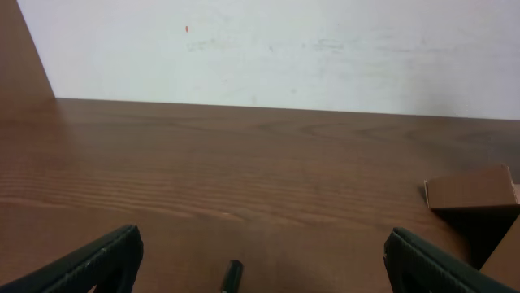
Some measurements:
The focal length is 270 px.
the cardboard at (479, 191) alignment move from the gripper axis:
Right: 8.4 inches, down: 3.2 inches.
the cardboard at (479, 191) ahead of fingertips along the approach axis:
5.6 inches.
